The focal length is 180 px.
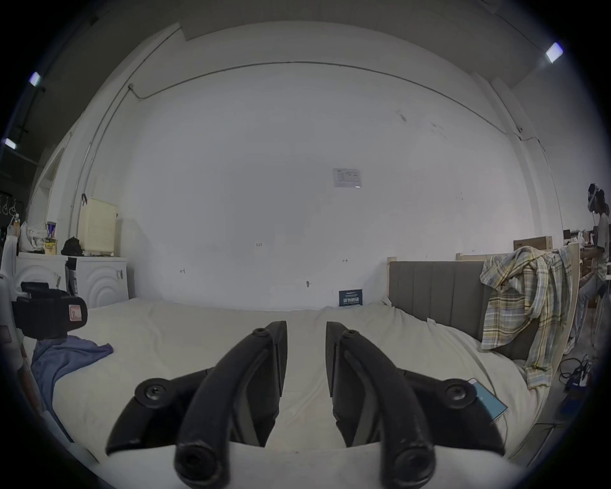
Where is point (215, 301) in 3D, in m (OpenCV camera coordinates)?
(-0.671, 0.422, 1.199)

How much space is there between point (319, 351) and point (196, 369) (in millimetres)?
426

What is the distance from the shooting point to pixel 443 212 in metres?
1.36

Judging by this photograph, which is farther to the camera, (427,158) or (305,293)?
(427,158)

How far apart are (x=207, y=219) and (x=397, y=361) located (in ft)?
4.70

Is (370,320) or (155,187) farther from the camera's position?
(155,187)

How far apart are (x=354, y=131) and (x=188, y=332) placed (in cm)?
186.4

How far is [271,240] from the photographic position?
4.145ft

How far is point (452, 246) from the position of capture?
1.34 m

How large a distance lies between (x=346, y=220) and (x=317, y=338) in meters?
0.87

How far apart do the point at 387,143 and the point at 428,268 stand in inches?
48.52

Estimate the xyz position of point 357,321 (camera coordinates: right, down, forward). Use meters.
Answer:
(0.272, 0.397, 0.859)

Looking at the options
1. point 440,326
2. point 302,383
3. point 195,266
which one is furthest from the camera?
point 195,266

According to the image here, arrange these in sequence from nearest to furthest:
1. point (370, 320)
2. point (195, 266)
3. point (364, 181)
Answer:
1. point (370, 320)
2. point (195, 266)
3. point (364, 181)

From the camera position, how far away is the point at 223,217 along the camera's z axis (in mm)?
1260

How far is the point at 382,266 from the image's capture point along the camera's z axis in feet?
4.22

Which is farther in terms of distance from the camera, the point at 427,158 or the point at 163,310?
the point at 427,158

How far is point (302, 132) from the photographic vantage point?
1.34 meters

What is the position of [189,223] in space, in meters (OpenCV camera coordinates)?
(-0.925, -0.172, 1.243)

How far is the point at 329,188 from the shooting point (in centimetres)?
131.6

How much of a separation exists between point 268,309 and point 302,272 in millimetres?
363

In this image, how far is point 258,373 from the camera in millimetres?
62

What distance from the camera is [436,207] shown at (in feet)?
4.45
